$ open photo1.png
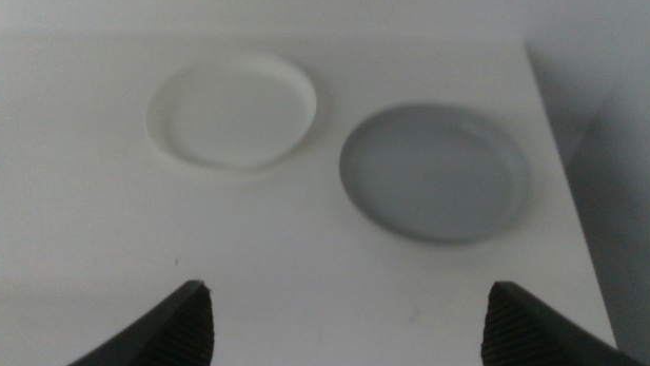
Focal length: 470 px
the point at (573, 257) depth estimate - 43 cm
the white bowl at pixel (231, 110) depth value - 56 cm
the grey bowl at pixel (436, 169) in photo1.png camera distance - 49 cm
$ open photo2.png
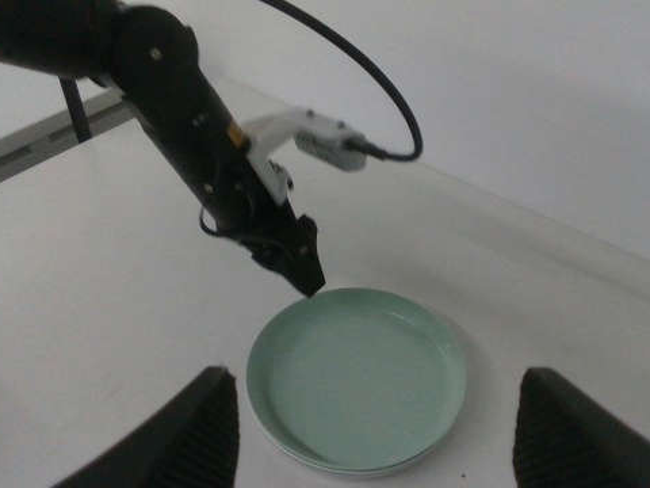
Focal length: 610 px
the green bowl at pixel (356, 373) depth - 54 cm
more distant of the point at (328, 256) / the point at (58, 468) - The point at (328, 256)
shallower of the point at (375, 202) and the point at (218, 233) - The point at (218, 233)
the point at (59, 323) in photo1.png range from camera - 40 cm
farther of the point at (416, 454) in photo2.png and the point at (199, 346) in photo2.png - The point at (199, 346) in photo2.png
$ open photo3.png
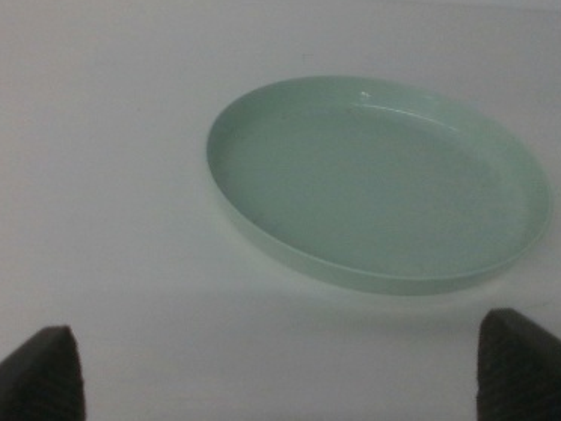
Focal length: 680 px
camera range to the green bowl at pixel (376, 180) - 38 cm
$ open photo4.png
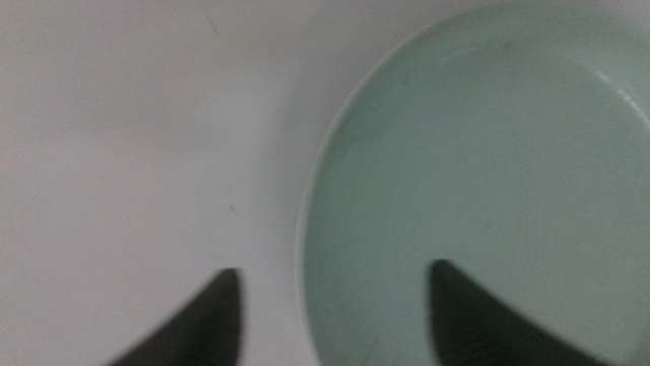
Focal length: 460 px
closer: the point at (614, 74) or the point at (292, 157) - The point at (292, 157)
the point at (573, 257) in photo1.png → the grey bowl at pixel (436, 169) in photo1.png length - 15 cm
